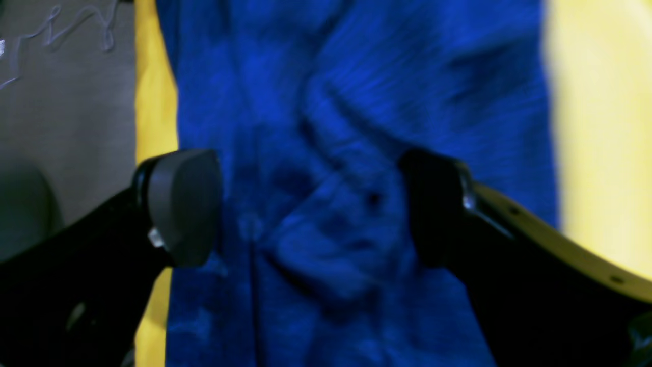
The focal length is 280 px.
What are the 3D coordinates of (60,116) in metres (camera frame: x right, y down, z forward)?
(-0.974, -0.247, 1.011)

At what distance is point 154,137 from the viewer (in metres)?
0.149

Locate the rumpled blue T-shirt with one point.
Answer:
(331, 102)

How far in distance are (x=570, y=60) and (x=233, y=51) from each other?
14.7 cm

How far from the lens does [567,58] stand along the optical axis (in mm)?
110

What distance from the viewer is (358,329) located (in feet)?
0.407

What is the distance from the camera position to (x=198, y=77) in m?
0.142

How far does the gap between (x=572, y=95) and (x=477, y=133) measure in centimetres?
3.9

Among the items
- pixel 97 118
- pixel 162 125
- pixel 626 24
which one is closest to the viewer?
pixel 626 24

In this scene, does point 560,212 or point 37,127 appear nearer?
point 560,212

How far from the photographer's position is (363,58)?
12.2 cm

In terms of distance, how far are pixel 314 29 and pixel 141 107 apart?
4.04 inches

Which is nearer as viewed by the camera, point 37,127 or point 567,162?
point 567,162

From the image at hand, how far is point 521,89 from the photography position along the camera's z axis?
114 millimetres

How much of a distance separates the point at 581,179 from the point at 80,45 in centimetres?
144.8

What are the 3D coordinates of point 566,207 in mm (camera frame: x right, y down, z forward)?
(96, 10, 111)

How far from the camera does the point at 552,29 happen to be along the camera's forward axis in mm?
110

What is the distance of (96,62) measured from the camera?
1.001 metres
